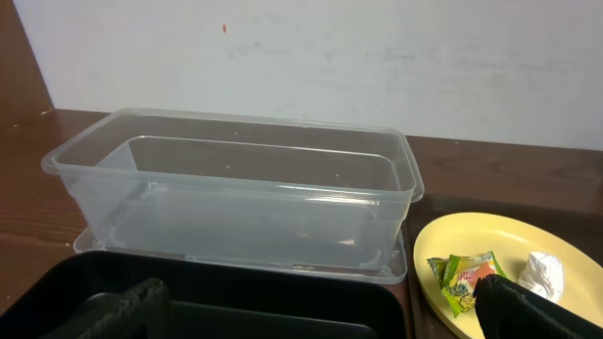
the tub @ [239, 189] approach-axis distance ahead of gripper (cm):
16
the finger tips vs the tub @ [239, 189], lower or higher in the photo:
lower
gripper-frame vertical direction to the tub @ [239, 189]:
down
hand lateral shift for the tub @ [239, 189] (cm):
7 left
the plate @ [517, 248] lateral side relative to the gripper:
right
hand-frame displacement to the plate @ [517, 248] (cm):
21 right; 15 down; 21 forward
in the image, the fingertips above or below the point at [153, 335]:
above
